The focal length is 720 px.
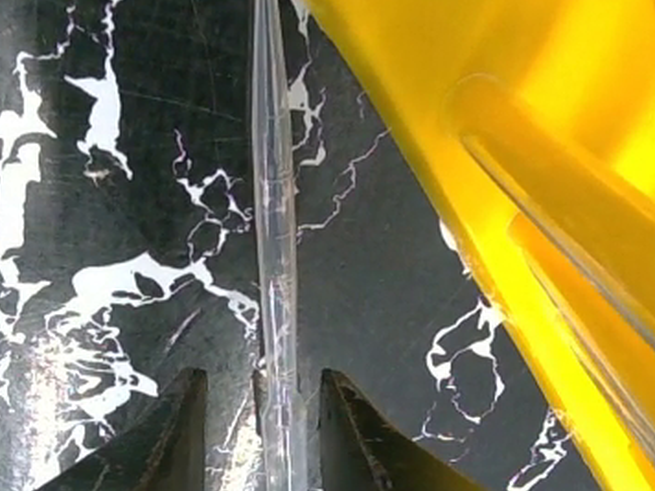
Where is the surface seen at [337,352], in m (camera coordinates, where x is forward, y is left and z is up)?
(0.180, -0.002, -0.027)

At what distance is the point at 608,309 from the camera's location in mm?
125

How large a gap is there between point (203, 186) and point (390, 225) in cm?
4.3

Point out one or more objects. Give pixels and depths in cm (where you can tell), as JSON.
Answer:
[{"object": "yellow test tube rack", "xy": [580, 19], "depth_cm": 12.7}, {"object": "glass test tube", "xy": [635, 276]}, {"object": "clear pipette", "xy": [271, 212]}]

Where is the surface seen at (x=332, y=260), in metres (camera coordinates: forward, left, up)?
(0.163, -0.001, -0.003)

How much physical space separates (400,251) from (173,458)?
8.7 centimetres

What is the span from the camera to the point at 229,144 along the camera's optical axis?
0.142 metres

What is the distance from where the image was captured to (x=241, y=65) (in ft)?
0.437

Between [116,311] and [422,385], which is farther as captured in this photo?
[422,385]

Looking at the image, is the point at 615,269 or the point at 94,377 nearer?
the point at 615,269

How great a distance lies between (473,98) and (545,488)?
0.160m

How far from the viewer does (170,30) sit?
0.126 m

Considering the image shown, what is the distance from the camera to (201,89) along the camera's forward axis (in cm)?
13.4

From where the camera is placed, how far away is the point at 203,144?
14.0cm

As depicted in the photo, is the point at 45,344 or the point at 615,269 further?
the point at 45,344

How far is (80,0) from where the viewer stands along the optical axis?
0.120 meters

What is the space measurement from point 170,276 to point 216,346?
0.024m

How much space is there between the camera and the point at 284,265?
16.0 cm
